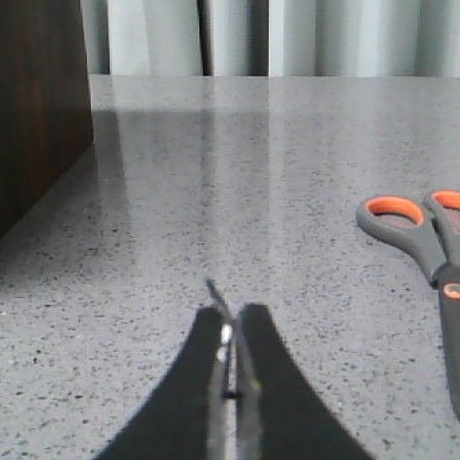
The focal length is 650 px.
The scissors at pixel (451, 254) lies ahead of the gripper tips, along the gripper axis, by 7.7 in.
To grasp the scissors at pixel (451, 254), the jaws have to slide right.
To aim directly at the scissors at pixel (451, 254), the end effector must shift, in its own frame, down.
